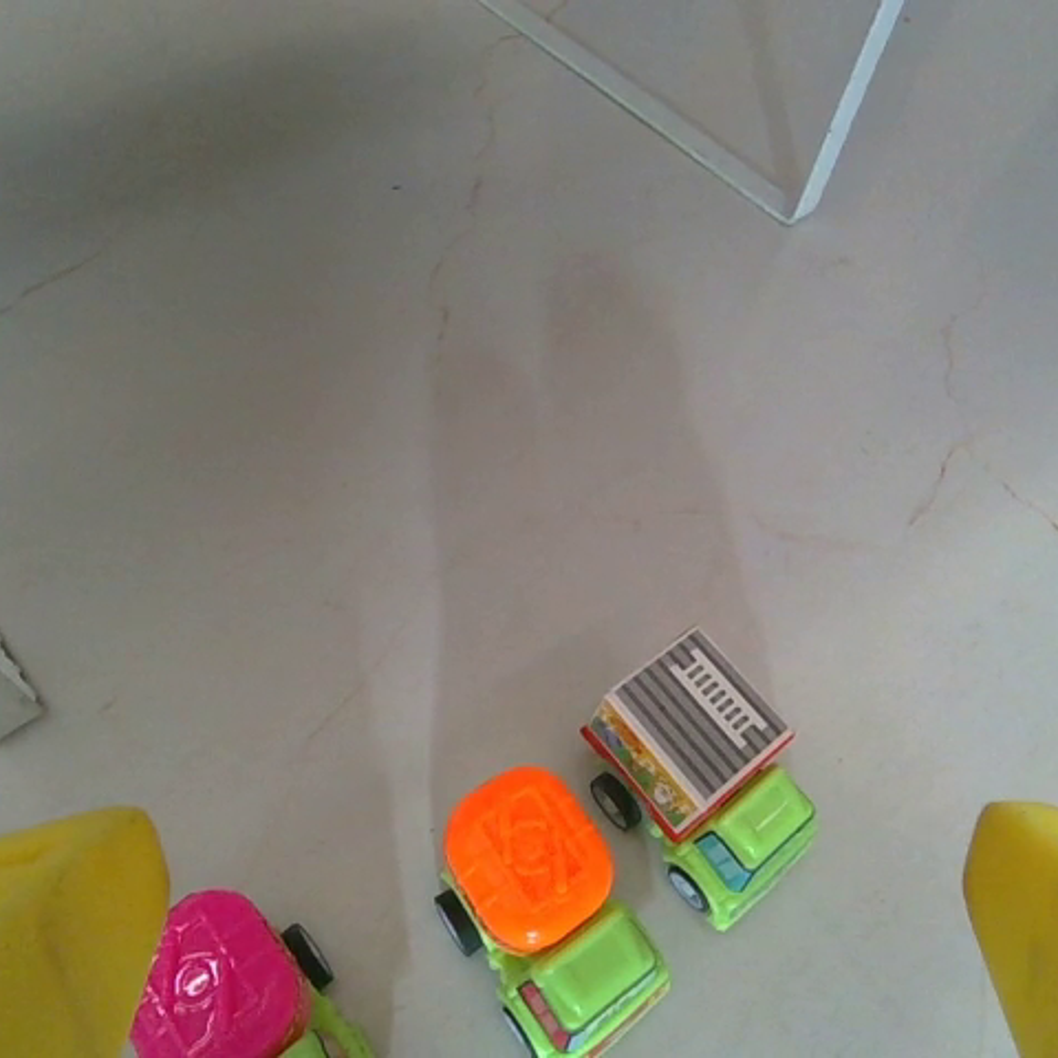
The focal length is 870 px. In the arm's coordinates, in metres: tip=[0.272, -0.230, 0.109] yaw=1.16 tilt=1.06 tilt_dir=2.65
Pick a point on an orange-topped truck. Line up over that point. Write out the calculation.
Orange-topped truck: pixel (527, 898)
Going straight down, the gripper lands at: (519, 946)
Offset right in the picture ≈ 0.001 m
Offset up in the picture ≈ 0.008 m
Picture right, in the arm's axes = (cos(yaw), sin(yaw)) = (cos(1.16), sin(1.16)) = (0.399, 0.917)
Picture up, in the arm's axes = (-sin(yaw), cos(yaw)) = (-0.917, 0.399)
Move = offset right × picture right + offset up × picture up = 0.001 × (0.399, 0.917) + 0.008 × (-0.917, 0.399) = (-0.007, 0.004) m
Goal = tip + move = (0.272, -0.230) + (-0.007, 0.004) = (0.265, -0.226) m
Length of the move = √((-0.007)² + 0.004²) = 0.008 m
Lined up to begin with (within 0.02 m)? 0.008 < 0.02, so yes
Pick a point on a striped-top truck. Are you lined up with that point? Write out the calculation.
Striped-top truck: pixel (688, 737)
Going straight down, the gripper lands at: (519, 946)
Offset right in the picture ≈ 0.031 m
Offset up in the picture ≈ 0.036 m
Picture right, in the arm's axes = (cos(yaw), sin(yaw)) = (cos(1.16), sin(1.16)) = (0.399, 0.917)
Picture up, in the arm's axes = (-sin(yaw), cos(yaw)) = (-0.917, 0.399)
Move = offset right × picture right + offset up × picture up = 0.031 × (0.399, 0.917) + 0.036 × (-0.917, 0.399) = (-0.021, 0.043) m
Goal = tip + move = (0.272, -0.230) + (-0.021, 0.043) = (0.251, -0.187) m
Length of the move = √((-0.021)² + 0.043²) = 0.048 m
Lined up (within 0.02 m)? 0.048 ≥ 0.02, so no
